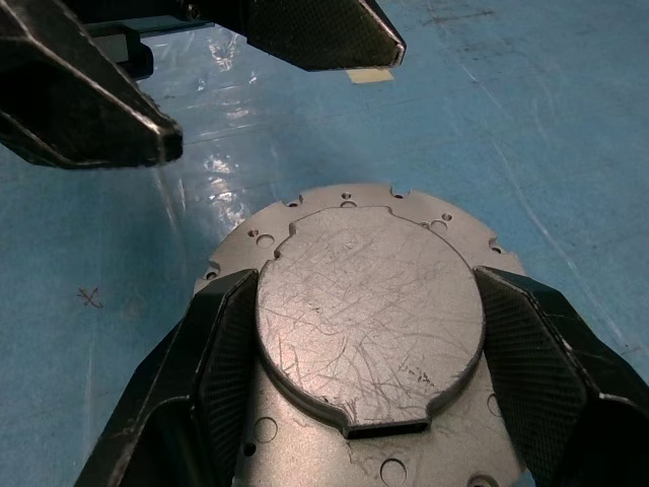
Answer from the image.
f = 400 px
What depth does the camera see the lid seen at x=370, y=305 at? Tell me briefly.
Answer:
Somewhere near 91 mm.
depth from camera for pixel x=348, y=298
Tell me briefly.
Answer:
The camera is 92 mm from pixel x=348, y=298.
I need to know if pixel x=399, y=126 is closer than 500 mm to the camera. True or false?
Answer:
True.
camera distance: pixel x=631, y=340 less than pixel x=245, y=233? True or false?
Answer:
False.
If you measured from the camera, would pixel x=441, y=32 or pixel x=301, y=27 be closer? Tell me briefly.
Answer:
Pixel x=301, y=27 is nearer the lens.
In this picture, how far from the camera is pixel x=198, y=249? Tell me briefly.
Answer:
The camera is 161 mm from pixel x=198, y=249.
